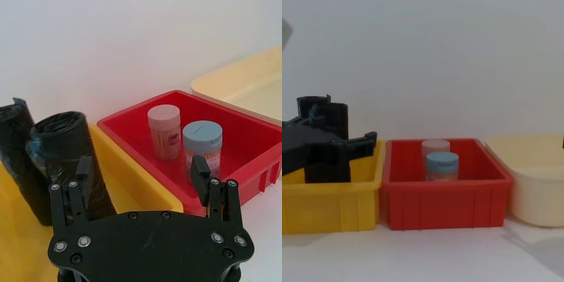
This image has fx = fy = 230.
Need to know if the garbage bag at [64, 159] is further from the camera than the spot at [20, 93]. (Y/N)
N
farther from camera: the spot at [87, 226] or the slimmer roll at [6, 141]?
the slimmer roll at [6, 141]
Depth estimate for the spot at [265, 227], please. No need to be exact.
263 mm
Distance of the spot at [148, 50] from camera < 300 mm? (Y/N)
N
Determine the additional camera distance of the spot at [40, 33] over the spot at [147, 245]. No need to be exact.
280 mm
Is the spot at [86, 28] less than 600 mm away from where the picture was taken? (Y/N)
Y
